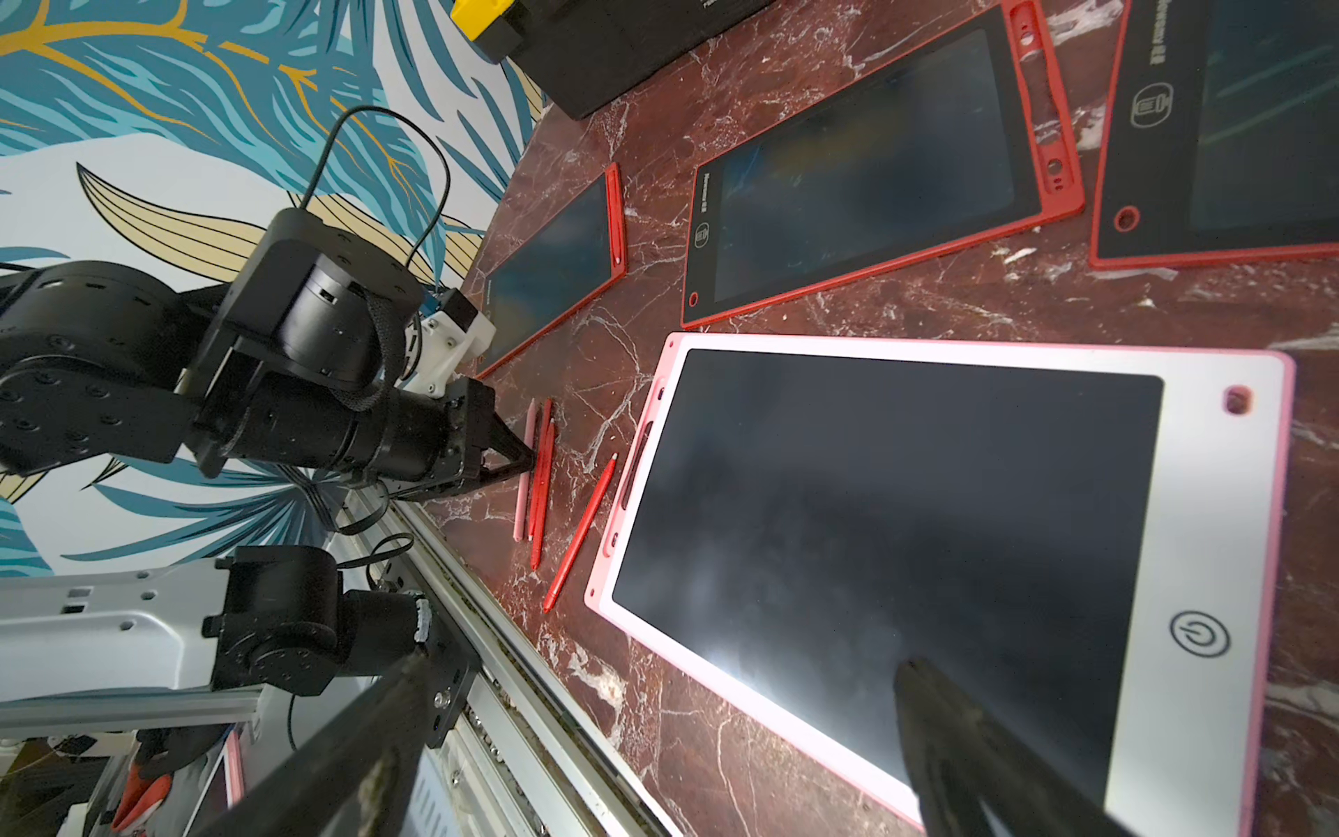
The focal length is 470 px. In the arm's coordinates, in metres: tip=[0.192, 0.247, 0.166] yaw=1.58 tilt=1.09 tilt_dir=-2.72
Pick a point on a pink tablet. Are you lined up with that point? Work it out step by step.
Pink tablet: pixel (906, 550)
Spot straight below the gripper: (874, 681)
Offset right in the image: about 0.024 m
Offset up in the image: about 0.049 m
Image right, in the arm's axes = (cos(yaw), sin(yaw)) = (cos(1.58), sin(1.58)) = (-0.009, 1.000)
Image up, in the arm's axes = (-sin(yaw), cos(yaw)) = (-1.000, -0.009)
Move = offset right * image right + offset up * image up = 0.024 * (-0.009, 1.000) + 0.049 * (-1.000, -0.009) = (-0.049, 0.024) m
Target = tip + move = (0.192, 0.247) + (-0.049, 0.024) = (0.143, 0.271) m
Length of the move = sqrt((-0.049)^2 + 0.024^2) = 0.055 m
Lined up (within 0.02 m)? 0.055 >= 0.02, so no
